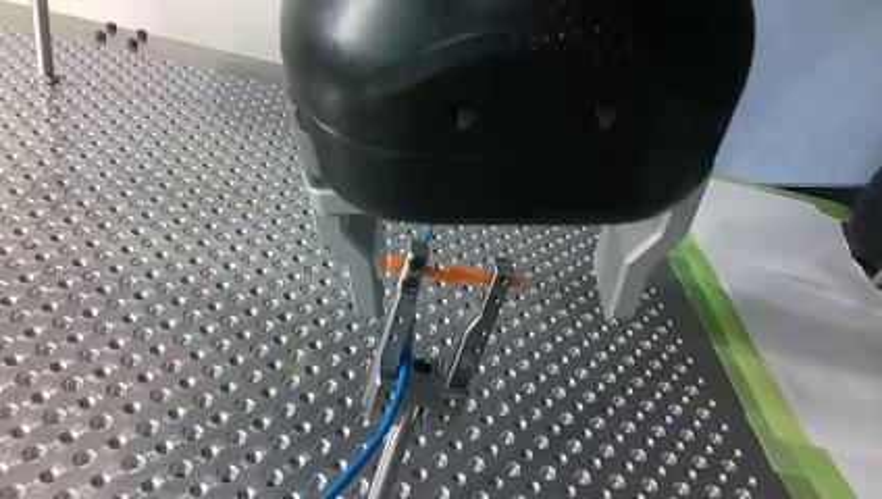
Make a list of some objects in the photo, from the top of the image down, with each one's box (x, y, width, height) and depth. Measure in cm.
- metal post: [31, 0, 25, 83], 50.9 cm
- green tape: [714, 175, 137, 47], 81.8 cm
- white paper sheet: [693, 181, 189, 316], 61.4 cm
- green tape: [670, 235, 185, 264], 39.3 cm
- metal clamp stand: [364, 241, 150, 258], 19.5 cm
- metal post: [447, 258, 67, 131], 19.4 cm
- metal post: [368, 405, 52, 94], 21.5 cm

